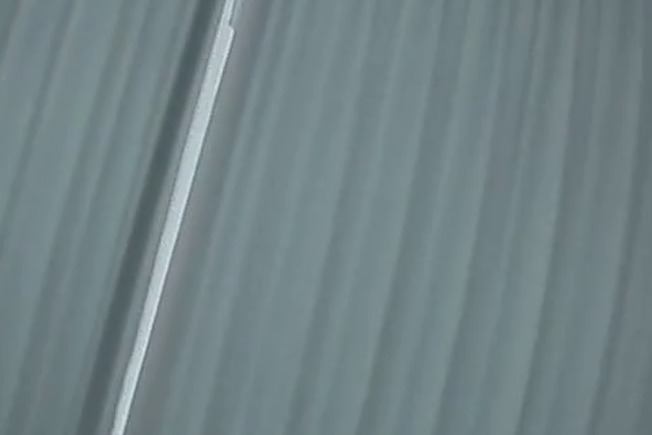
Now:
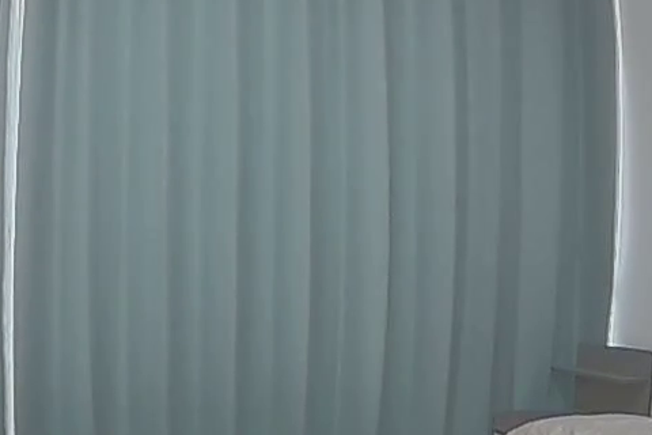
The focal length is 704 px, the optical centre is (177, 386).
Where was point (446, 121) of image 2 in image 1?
[601, 315]
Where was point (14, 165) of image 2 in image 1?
[165, 263]
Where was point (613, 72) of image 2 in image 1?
out of view
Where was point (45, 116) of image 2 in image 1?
[206, 223]
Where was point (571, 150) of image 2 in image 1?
out of view
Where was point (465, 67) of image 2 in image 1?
[631, 263]
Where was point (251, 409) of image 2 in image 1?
out of view
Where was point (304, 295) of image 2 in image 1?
out of view
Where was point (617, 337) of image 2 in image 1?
out of view
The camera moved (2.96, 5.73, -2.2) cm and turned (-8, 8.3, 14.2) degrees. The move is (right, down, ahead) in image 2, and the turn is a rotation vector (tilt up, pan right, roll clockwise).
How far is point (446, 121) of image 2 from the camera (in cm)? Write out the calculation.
Match in image 1: (601, 315)
Lens distortion: too large to triangulate
Estimated depth ~ 185.9 cm
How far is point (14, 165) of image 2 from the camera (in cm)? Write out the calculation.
Match in image 1: (165, 263)
Lens distortion: too large to triangulate
Estimated depth ~ 188.4 cm
